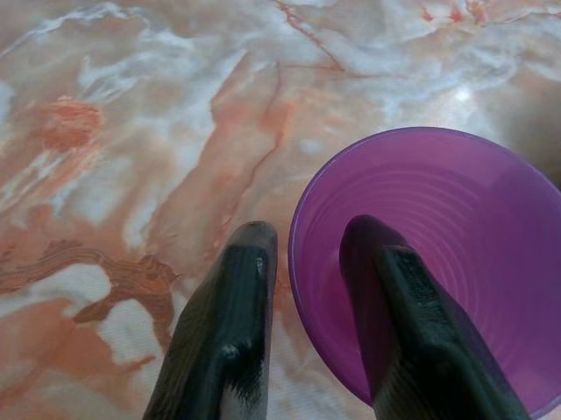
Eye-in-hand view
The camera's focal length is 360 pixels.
Seen from the camera, the surface at [187, 41] lies at a depth of 25 centimetres.
Taking depth into account, the surface at [415, 90] and the surface at [152, 101] are 17 centimetres apart.
Relative to the camera, the surface at [152, 101] sits at a depth of 22 centimetres.
In this image, the depth of the surface at [435, 123] is roughly 22 centimetres.
